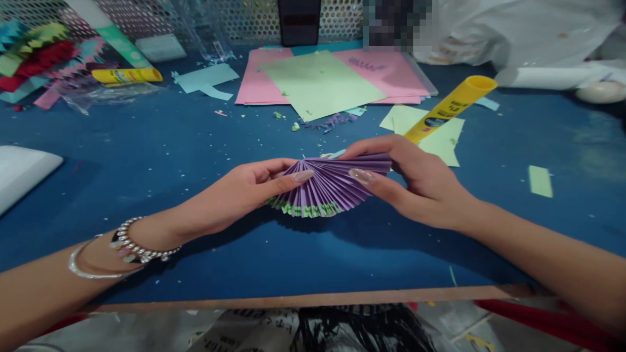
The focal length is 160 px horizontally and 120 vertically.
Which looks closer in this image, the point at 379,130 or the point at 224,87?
the point at 379,130

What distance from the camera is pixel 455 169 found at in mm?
229

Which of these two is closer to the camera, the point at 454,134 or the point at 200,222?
the point at 200,222

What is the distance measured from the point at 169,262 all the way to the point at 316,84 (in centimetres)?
38.3

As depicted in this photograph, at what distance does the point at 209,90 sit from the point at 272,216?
30.4 centimetres

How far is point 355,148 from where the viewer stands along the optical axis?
126 mm

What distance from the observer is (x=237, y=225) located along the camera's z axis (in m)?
0.17

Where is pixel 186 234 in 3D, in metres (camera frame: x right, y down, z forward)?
(-0.101, 0.062, 0.123)

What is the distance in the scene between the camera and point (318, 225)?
182 mm

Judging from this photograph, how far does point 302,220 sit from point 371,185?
98mm

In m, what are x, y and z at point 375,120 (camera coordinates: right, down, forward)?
(0.095, -0.111, 0.260)

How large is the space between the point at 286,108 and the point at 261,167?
17.2 centimetres

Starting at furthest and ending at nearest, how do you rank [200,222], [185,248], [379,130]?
1. [379,130]
2. [185,248]
3. [200,222]

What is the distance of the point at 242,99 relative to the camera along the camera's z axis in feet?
0.86

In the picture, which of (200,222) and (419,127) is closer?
(200,222)

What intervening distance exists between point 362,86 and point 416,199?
0.926 feet

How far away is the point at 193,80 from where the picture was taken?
28.0 cm

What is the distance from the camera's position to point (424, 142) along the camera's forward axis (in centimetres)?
24.5

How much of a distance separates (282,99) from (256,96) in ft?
0.14

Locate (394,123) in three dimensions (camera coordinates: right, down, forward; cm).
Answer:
(12.1, -10.4, 25.8)

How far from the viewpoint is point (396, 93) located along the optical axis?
28.3 cm

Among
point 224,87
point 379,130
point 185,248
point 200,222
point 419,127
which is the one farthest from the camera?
point 224,87

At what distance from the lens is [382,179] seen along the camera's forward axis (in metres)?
0.12
